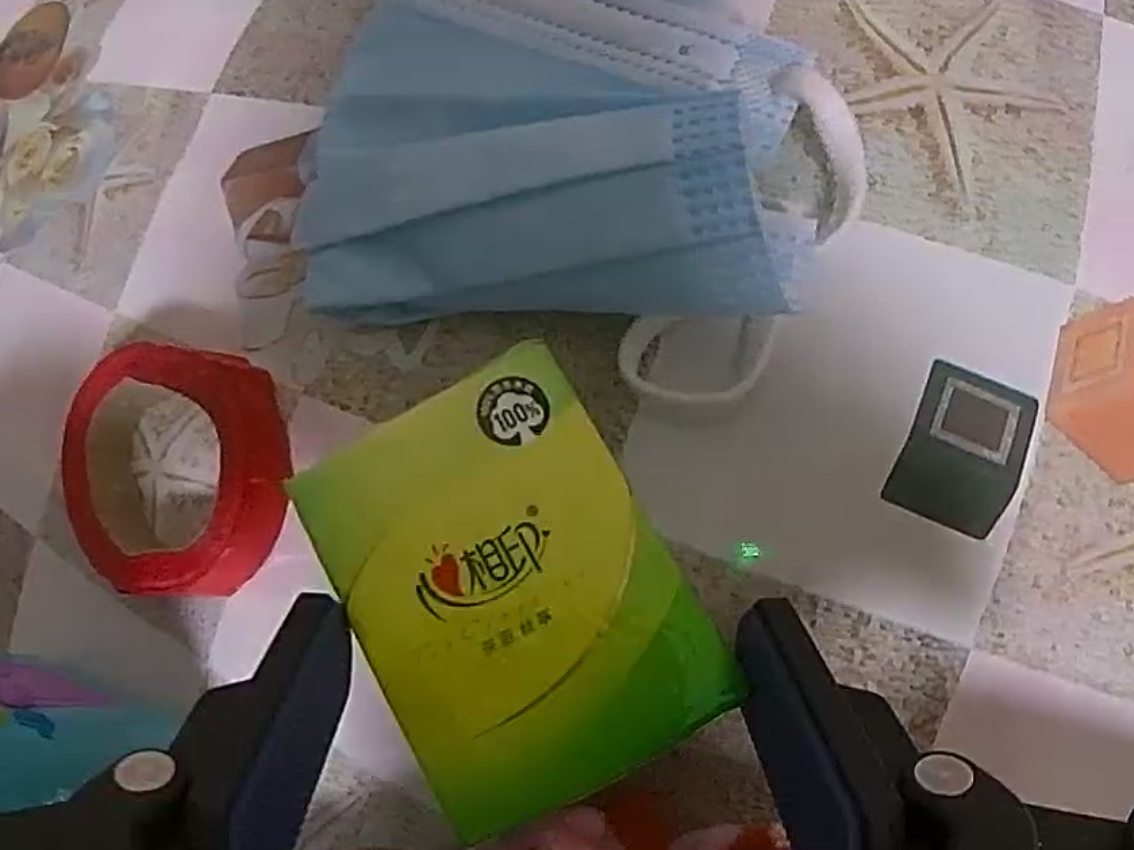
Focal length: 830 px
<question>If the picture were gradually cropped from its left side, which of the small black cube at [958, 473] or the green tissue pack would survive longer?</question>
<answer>the small black cube</answer>
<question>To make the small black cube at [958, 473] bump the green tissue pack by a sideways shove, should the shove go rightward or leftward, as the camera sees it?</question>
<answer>leftward</answer>
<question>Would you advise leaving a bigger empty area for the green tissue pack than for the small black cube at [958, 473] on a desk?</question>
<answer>yes</answer>
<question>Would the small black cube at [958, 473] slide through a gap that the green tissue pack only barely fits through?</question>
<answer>yes</answer>
